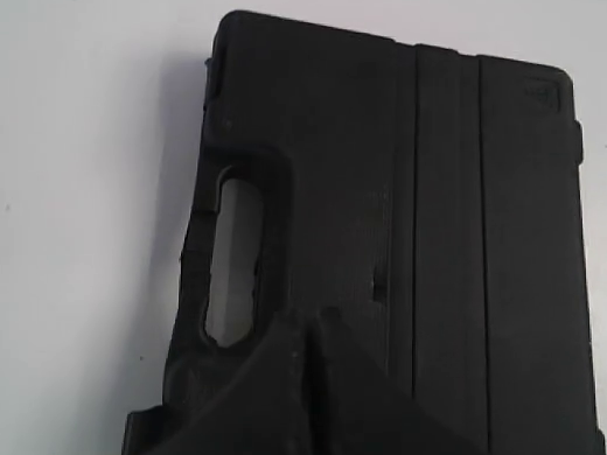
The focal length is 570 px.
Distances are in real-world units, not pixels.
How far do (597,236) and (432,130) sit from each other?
0.155 m

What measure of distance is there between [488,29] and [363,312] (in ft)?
0.817

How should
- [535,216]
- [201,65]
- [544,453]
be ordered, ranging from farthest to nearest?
[201,65] → [535,216] → [544,453]

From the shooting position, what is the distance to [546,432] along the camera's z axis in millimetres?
286

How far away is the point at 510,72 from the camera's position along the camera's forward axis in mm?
342

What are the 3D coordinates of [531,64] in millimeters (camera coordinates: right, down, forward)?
(138, -98, 347)

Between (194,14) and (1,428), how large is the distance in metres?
0.263

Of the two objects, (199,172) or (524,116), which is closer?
(199,172)

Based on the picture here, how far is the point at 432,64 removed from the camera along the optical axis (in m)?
0.332

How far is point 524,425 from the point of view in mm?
285

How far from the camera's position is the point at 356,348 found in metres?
0.096

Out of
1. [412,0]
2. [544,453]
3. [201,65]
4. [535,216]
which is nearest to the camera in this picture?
[544,453]

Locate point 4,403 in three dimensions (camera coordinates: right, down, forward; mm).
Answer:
(-150, 88, 292)

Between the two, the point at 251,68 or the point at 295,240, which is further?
the point at 251,68

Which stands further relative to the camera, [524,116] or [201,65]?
[201,65]

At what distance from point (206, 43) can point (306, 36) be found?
8.1 cm

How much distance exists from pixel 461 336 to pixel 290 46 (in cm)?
17.9

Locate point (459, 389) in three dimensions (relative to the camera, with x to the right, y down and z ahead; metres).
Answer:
(0.076, 0.079, 0.283)

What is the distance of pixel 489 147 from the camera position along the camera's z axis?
324mm

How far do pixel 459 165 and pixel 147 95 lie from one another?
0.189m

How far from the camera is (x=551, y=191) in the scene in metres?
0.325

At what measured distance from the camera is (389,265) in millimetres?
292

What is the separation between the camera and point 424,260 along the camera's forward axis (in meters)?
0.297
